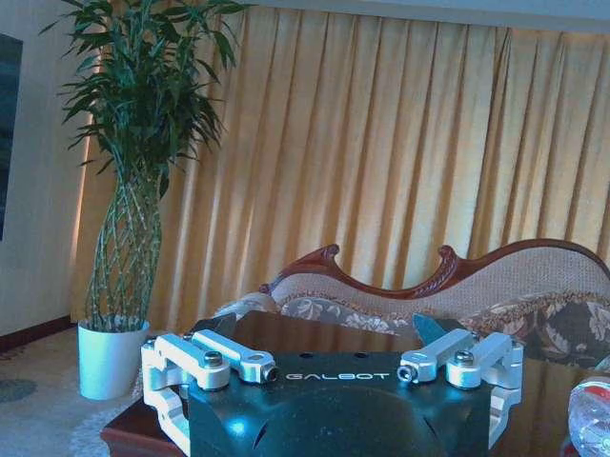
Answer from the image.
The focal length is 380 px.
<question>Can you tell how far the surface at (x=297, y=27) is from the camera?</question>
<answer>96.3 inches</answer>
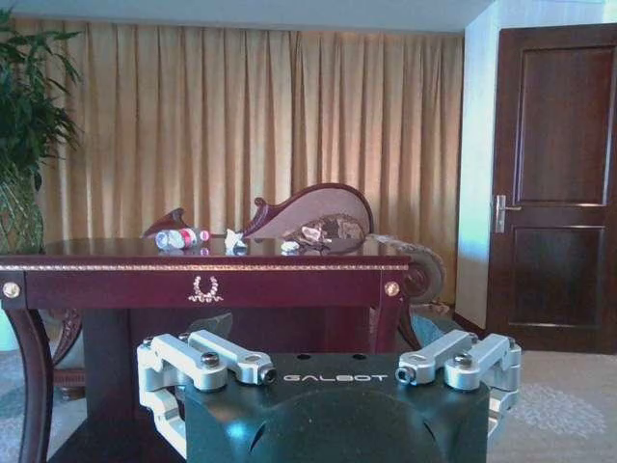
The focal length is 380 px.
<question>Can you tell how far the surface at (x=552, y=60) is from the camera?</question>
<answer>89.6 inches</answer>
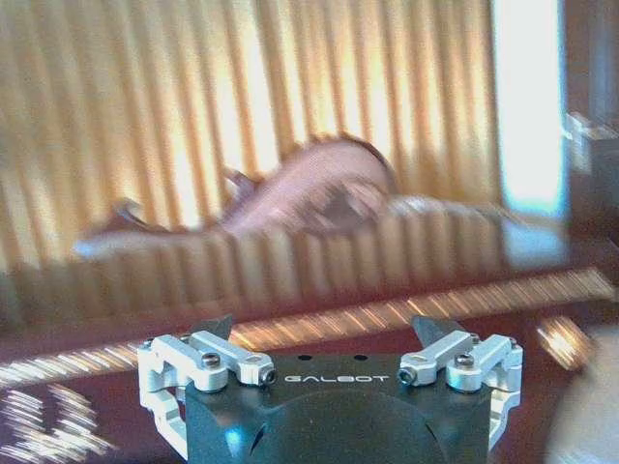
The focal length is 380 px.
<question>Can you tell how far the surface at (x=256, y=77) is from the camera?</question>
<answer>92.8 inches</answer>
